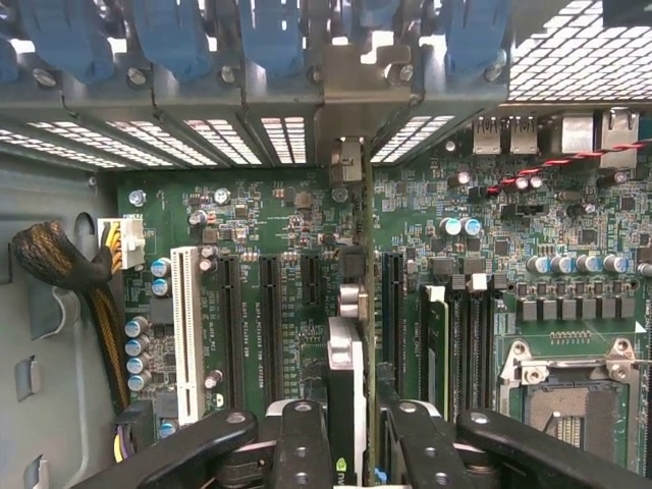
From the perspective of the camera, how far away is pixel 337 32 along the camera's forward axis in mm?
88

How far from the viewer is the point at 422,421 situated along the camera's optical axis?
99 mm

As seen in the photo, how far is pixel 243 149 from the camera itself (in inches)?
5.79

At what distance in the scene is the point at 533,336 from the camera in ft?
0.686

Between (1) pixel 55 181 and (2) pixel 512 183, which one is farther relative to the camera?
(2) pixel 512 183

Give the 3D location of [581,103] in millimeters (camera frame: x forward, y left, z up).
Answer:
(167, -108, 62)

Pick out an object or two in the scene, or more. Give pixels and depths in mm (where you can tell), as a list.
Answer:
- gpu [346, 387]: 131 mm
- braided cable [61, 268]
- metal bracket [350, 163]: 133 mm

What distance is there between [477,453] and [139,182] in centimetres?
18.4

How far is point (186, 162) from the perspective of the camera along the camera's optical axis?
17.4 cm

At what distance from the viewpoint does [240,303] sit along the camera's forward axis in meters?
0.202

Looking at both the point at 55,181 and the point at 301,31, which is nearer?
the point at 301,31

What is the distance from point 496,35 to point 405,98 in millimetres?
22

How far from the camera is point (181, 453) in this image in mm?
84

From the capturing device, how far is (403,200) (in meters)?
0.203

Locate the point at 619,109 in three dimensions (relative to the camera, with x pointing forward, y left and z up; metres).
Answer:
(0.174, -0.129, 0.061)

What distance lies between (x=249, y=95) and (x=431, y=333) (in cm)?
14.5

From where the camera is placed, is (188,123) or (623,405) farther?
(623,405)

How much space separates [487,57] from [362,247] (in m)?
0.077
